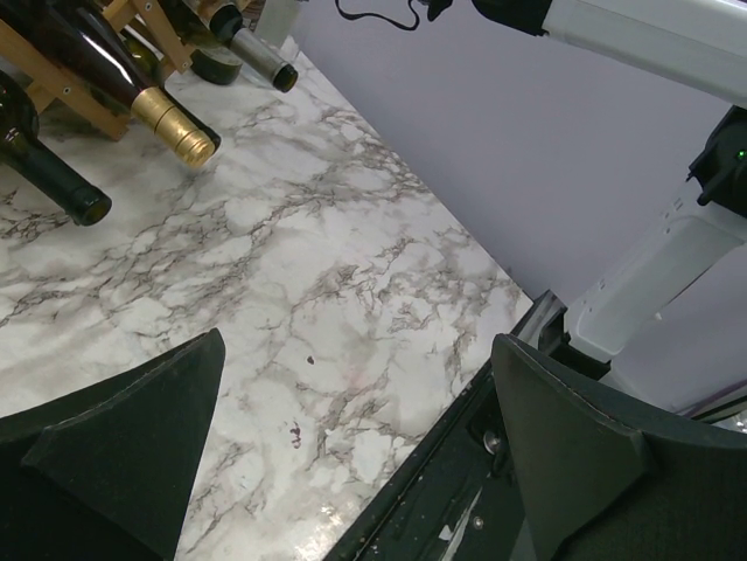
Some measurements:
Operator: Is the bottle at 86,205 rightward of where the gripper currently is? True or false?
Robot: false
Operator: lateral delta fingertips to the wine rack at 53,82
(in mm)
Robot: Best guess: 260 mm to the left.
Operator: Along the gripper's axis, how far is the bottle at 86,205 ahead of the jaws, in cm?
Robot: About 18.2 cm, forward only.
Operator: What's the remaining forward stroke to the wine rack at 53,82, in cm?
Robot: The wine rack at 53,82: 28.6 cm.
